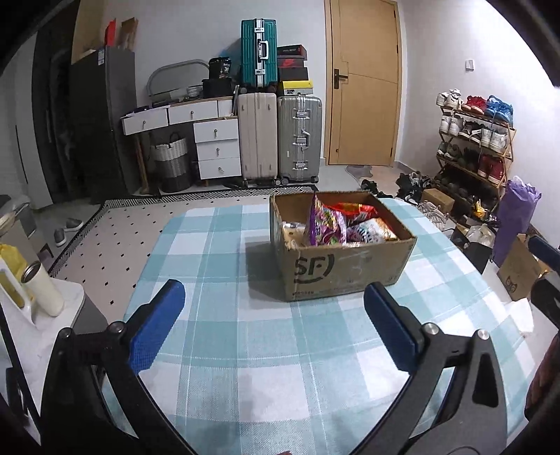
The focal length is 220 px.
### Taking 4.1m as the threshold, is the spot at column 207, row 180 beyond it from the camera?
No.

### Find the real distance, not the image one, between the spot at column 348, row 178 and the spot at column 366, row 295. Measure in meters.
Looks like 2.540m.

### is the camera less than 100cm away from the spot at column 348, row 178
No.

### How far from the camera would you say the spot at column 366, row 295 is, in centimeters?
About 10.1cm.

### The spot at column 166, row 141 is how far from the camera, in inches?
It's about 79.1in away.

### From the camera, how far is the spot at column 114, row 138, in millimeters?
About 1555mm from the camera.

